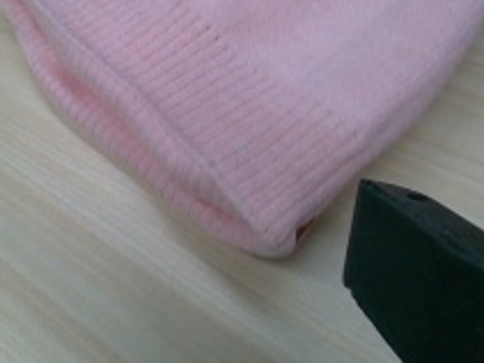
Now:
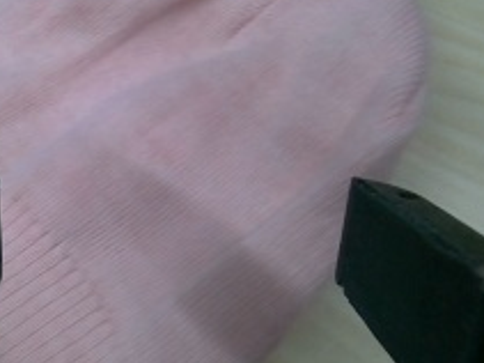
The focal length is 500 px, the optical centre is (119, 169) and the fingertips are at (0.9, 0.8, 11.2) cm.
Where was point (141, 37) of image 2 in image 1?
out of view
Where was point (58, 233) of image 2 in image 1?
[219, 28]
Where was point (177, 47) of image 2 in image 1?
out of view
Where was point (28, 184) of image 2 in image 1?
out of view
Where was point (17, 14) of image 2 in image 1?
out of view
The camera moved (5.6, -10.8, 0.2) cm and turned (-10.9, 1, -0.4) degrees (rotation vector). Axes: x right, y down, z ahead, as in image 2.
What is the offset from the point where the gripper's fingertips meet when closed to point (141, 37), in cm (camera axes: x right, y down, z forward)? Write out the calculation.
In image 1: out of view, so can't triangulate
Depth ≈ 19.5 cm
Right of the camera = (x - centre x) · depth / focal length = (141 - 119) · 19.5 / 500 = 0.9 cm
Down from the camera = (y - centre y) · depth / focal length = (37 - 169) · 19.5 / 500 = -5.1 cm
From the fingertips = (right, down, depth) - fingertips = (0.9, -5.1, 19.5) - (0.9, 0.8, 11.2) = (0.0, -5.9, 8.3) cm
Between the fingers? no
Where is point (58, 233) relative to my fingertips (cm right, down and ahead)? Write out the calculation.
In image 1: (219, 28)
Lens distortion: small
Without the rotation = (219, 28) rotated by (10.9, -1, 0.4) degrees = (219, -80)
Disparity in y = -80 - 233 = -313 px
Pixels from centre = -80 - 169 = -249 px
Depth = (focal length · move down - pixels from centre · move ahead) / disparity = (500 · (-10.8) - (-249) · 0.2) / (-313) = (-5400 - (-49.8)) / (-313) = -5350.2 / (-313) = 17.1 cm
Right of the camera = (x - centre x) · depth / focal length = (58 - 119) · 17.1 / 500 = -2.1 cm
Down from the camera = (y - centre y) · depth / focal length = (233 - 169) · 17.1 / 500 = 2.2 cm
From the fingertips = (right, down, depth) - fingertips = (-2.1, 2.2, 17.1) - (0.9, 0.8, 11.2) = (-3.0, 1.4, 5.9) cm
Between the fingers? no
